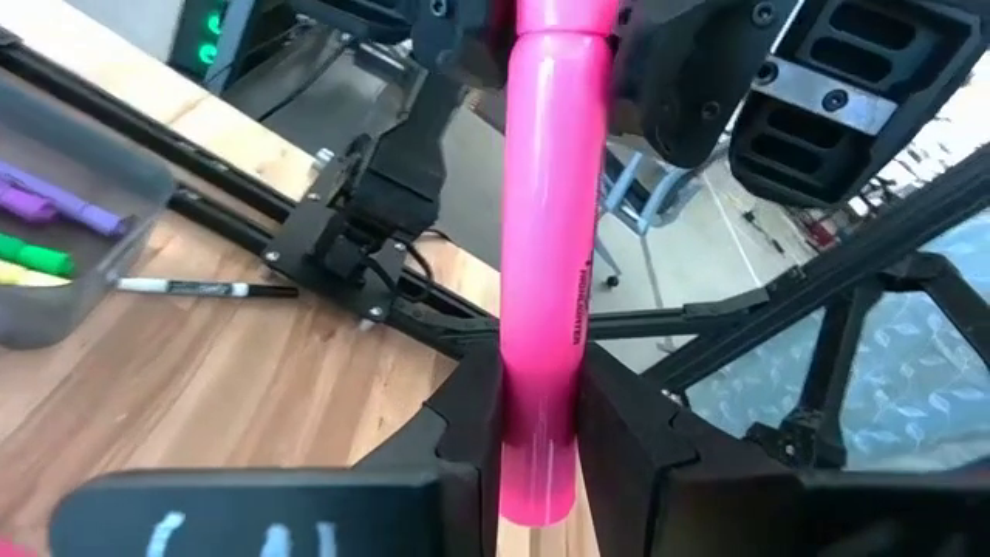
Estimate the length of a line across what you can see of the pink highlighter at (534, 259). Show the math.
Actual span ≈ 1.7 cm
Opposite edges: (502, 257), (590, 264)
Span in the image = √((590 − 502)² + (264 − 257)²) = 88 px
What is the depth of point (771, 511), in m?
0.045
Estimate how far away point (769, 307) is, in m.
0.471
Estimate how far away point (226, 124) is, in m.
0.546
